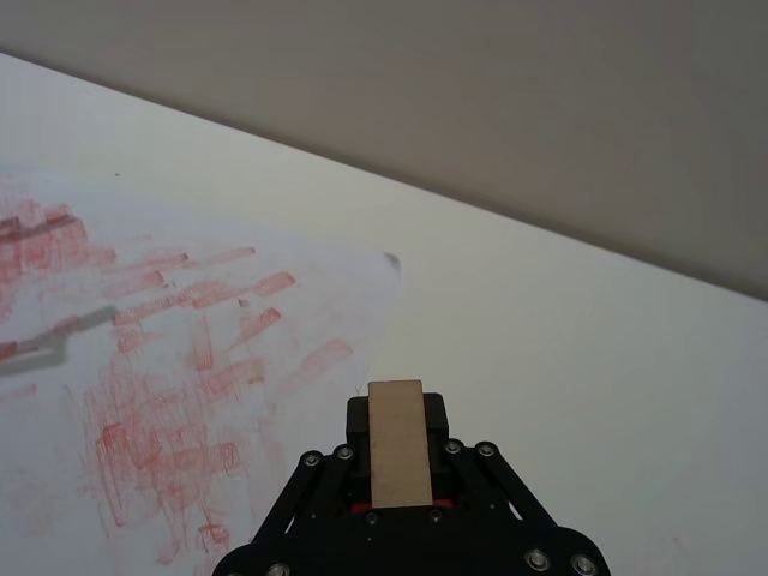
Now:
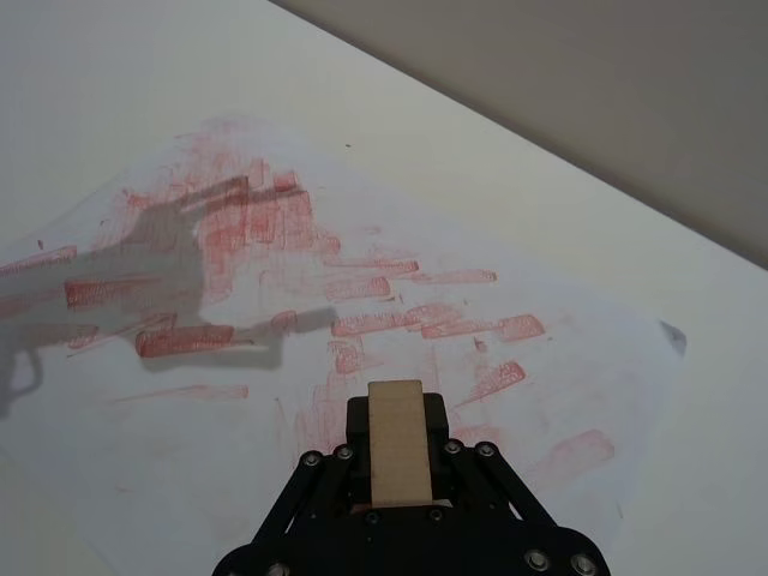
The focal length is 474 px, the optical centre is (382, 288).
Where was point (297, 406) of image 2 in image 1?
[85, 386]
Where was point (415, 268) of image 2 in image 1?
[185, 258]
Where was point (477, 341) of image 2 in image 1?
[240, 301]
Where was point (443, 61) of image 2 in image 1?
[193, 91]
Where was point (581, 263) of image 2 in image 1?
[322, 225]
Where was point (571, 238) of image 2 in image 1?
[314, 209]
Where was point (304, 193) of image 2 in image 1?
[76, 221]
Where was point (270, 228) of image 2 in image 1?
[46, 255]
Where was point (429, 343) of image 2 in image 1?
[199, 312]
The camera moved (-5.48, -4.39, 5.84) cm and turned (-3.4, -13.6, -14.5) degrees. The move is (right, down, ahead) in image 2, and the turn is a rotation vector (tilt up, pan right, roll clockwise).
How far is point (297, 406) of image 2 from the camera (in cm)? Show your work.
Match in image 1: (85, 386)
Lens distortion: small
Corrected for the turn = (85, 386) rotated by (3.4, 13.6, 14.5) degrees = (215, 293)
Shift in y = 293 - 406 = -113 px
Pixels from centre = 293 - 288 = 5 px
Depth = (focal length * move down - pixels from centre * move ahead) / shift = (474 * (-4.39) - 5 * 5.84) / (-113) = (-2080.86 - 29.2) / (-113) = -2110.06 / (-113) = 18.7 cm
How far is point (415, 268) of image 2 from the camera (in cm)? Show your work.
Match in image 1: (185, 258)
Lens distortion: small
Corrected for the turn = (185, 258) rotated by (3.4, 13.6, 14.5) degrees = (321, 200)
Shift in x = 321 - 415 = -94 px
Pixels from centre = 321 - 382 = -61 px
Depth = (focal length * move right - pixels from centre * move ahead) / shift = (474 * (-5.48) - (-61) * 5.84) / (-94) = (-2597.52 - (-356.24)) / (-94) = -2241.28 / (-94) = 23.8 cm
